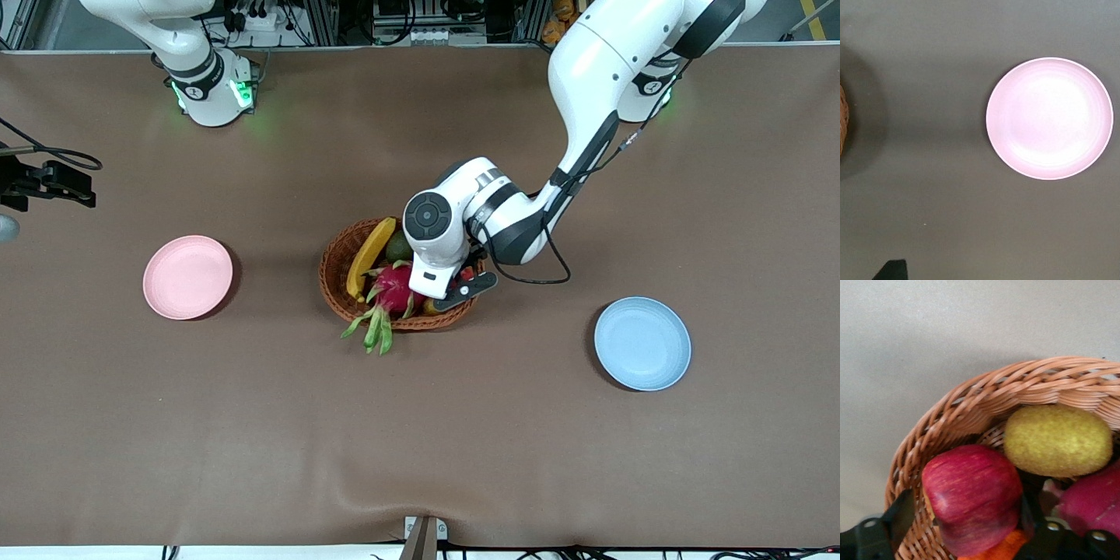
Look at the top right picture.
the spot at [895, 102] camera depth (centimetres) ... 60.3
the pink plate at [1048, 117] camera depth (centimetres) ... 55.9
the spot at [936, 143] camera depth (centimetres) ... 61.3
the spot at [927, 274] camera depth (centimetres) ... 69.6
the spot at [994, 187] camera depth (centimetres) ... 62.0
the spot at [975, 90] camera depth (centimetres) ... 57.5
